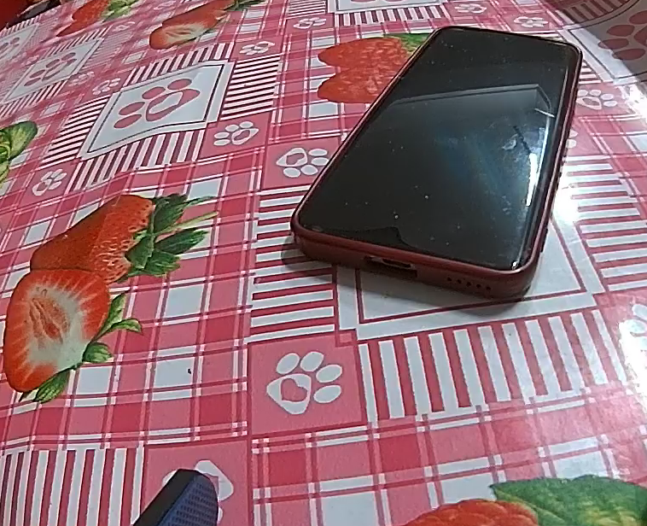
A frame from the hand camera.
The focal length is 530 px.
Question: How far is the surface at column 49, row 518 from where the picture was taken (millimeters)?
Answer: That's 119 millimeters.

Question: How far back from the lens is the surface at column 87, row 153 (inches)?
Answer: Around 9.6 inches.

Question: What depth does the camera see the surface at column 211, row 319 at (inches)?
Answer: 6.1 inches.

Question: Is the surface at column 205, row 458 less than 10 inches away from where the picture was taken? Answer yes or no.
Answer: yes

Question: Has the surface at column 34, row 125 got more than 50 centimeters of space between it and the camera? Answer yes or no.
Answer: no

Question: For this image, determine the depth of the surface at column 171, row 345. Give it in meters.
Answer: 0.152 meters or so.

